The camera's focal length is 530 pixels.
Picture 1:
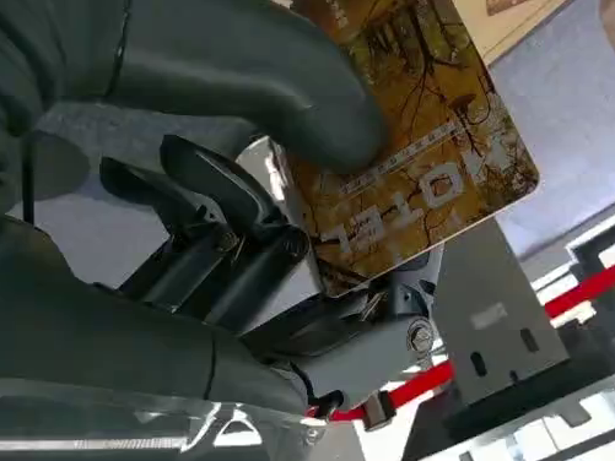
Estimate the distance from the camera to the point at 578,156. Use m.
approx. 2.21m
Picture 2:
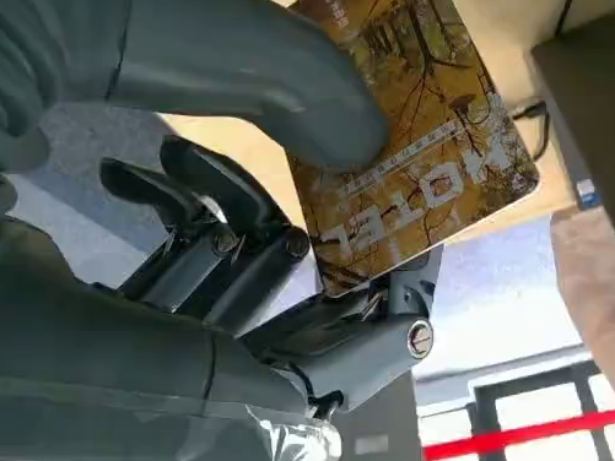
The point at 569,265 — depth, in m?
approx. 0.83m
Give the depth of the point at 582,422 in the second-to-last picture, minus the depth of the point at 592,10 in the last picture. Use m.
2.55m
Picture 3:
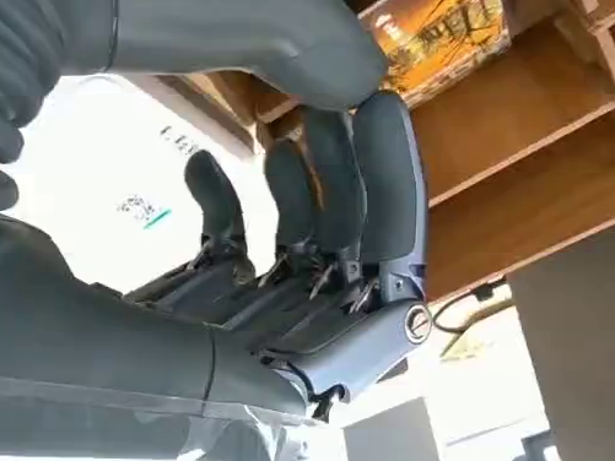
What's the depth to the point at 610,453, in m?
approx. 0.22m
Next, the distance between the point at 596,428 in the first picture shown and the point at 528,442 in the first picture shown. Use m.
approx. 0.41m
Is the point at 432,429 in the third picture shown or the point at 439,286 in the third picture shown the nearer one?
the point at 439,286 in the third picture shown
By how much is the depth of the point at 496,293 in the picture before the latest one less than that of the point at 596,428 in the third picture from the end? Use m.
0.58m
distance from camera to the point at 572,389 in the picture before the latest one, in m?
approx. 3.10m
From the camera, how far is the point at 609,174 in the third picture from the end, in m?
approx. 2.43m
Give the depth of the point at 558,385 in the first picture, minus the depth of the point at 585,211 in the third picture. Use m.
0.67m
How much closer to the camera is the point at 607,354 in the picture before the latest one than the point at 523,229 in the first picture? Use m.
1.87m
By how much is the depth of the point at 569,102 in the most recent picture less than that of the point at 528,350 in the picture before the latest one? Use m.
2.69m
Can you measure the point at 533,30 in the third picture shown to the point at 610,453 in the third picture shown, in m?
approx. 0.18m
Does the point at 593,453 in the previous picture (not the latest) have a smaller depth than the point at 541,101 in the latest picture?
no
